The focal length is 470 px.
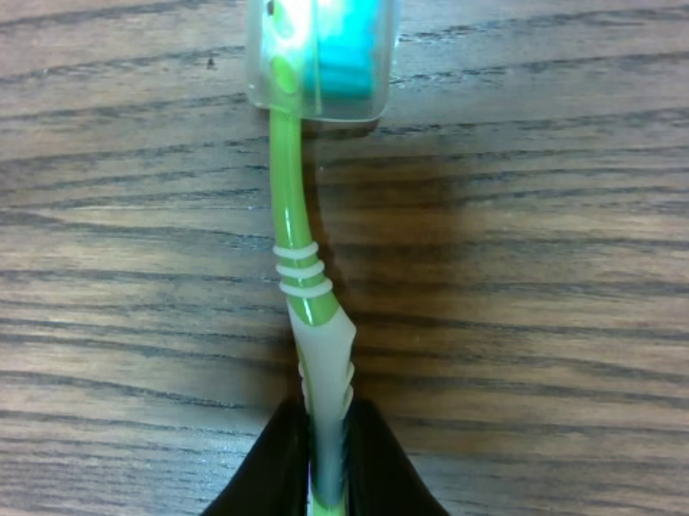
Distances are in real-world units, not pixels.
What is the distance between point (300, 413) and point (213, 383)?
23 millimetres

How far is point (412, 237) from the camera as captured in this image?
0.091 metres

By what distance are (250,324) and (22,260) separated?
0.050 metres

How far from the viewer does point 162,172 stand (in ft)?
0.294

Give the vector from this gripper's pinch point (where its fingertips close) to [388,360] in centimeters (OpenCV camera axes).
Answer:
(1.3, -1.3, 0.1)

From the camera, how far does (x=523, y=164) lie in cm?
8.7

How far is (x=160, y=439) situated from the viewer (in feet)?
0.332

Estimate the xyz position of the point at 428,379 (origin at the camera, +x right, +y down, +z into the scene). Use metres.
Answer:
(0.017, 0.025, 0.096)

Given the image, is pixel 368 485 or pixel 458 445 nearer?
pixel 368 485

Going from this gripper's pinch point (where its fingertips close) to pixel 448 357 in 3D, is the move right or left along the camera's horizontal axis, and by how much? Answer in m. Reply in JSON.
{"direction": "right", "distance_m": 0.026}

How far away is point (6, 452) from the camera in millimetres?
103

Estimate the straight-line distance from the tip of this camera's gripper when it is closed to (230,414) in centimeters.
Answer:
2.1

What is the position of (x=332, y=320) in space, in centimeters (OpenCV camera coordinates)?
(-0.2, 1.2, 8.8)

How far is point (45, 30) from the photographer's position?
3.34 inches

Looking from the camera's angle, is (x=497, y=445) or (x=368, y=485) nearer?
(x=368, y=485)

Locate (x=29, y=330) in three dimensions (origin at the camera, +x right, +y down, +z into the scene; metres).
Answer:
(-0.068, 0.016, 0.097)

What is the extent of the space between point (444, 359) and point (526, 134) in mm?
46

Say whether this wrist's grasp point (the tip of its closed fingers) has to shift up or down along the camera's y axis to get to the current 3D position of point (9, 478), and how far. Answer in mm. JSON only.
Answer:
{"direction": "down", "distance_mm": 17}

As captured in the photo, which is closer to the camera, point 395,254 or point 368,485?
point 368,485

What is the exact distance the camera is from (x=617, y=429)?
3.82 inches

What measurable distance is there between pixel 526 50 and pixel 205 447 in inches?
4.03

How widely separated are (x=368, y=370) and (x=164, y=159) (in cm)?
5.9

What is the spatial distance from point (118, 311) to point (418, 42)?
8.0 centimetres

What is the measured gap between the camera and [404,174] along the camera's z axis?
88 millimetres

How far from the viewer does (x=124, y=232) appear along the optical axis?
0.302ft
